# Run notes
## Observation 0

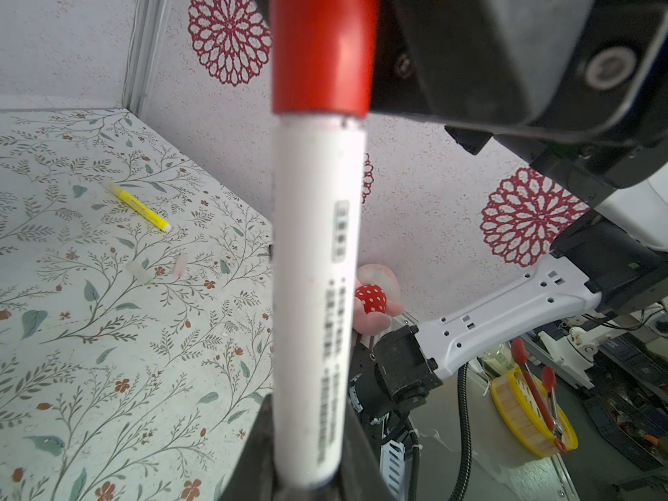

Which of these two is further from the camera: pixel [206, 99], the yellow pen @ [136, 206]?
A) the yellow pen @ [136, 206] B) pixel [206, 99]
B
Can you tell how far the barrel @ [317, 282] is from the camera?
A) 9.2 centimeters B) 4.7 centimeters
B
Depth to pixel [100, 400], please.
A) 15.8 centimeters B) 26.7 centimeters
B
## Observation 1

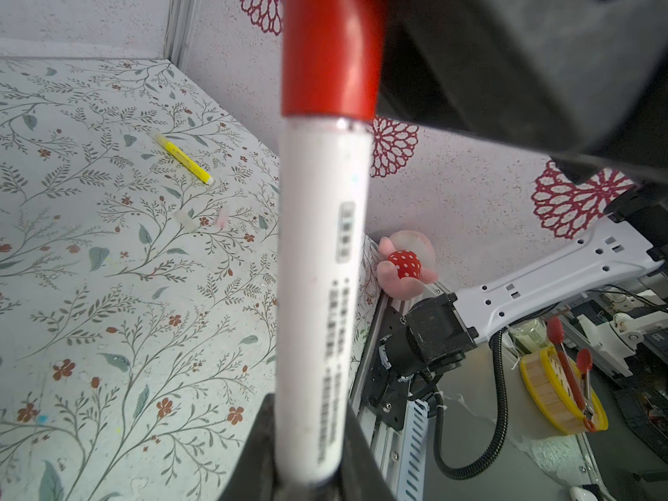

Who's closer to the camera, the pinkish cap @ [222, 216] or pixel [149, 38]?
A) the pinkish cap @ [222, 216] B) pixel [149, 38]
A
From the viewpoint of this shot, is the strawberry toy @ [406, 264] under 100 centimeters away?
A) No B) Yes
B
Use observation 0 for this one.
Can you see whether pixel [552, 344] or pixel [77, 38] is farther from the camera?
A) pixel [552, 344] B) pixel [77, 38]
A
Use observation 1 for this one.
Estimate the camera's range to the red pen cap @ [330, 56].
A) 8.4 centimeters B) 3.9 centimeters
B
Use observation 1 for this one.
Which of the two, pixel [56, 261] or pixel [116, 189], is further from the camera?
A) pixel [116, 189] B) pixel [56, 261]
A
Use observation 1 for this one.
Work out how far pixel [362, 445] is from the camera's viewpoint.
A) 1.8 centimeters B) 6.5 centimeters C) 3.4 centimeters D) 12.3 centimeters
B
